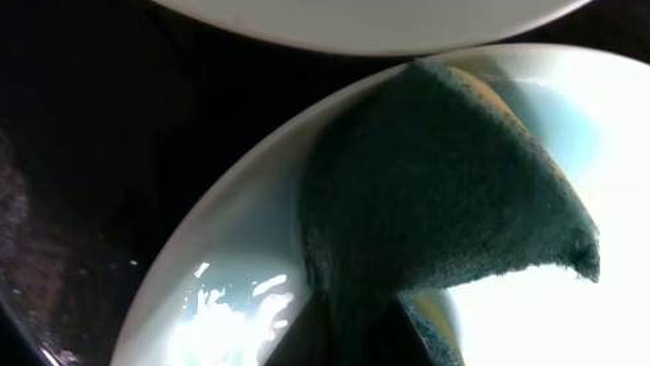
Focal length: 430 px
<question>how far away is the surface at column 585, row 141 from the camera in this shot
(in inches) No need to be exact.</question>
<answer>About 4 in.</answer>
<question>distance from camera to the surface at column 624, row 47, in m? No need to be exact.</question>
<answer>The surface at column 624, row 47 sits about 0.11 m away.</answer>
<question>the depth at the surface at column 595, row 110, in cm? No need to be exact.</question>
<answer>It's 10 cm away.</answer>
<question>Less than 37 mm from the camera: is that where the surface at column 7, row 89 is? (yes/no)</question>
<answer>No.</answer>
